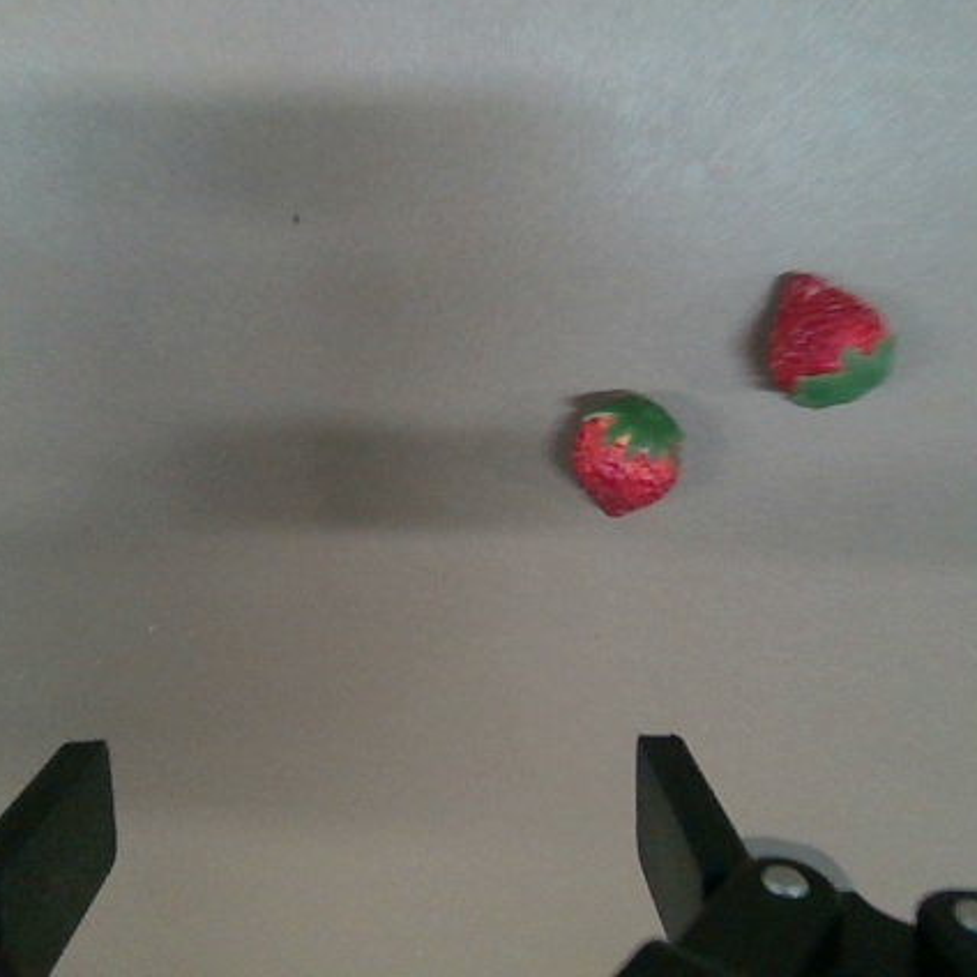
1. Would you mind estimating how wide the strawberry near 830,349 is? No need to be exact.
0.03m
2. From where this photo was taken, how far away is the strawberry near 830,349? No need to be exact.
0.24m
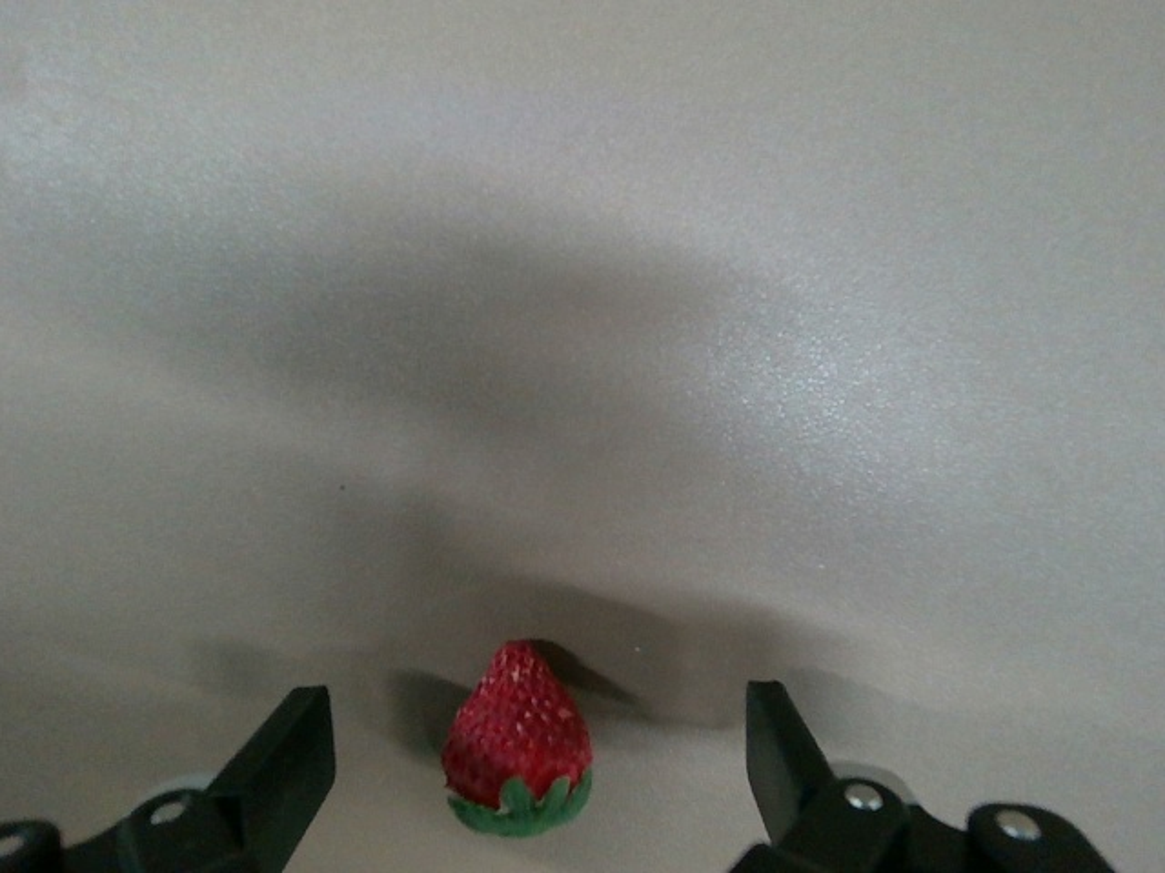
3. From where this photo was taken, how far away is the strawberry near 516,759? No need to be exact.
0.14m
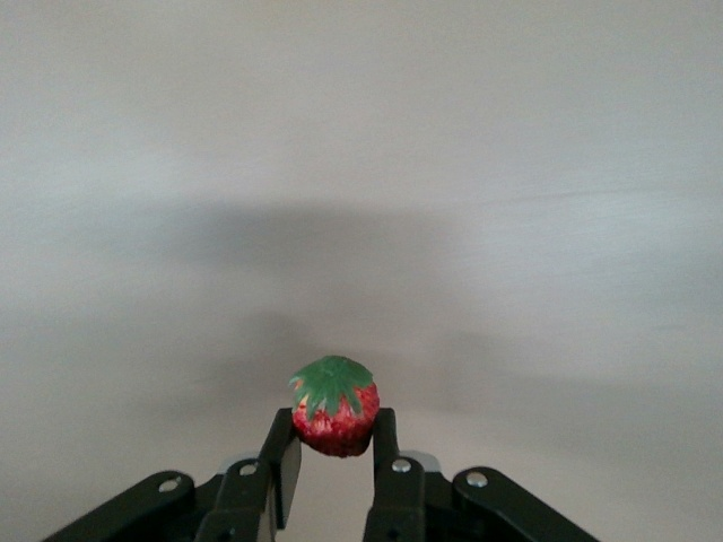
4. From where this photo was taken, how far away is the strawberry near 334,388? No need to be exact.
0.14m
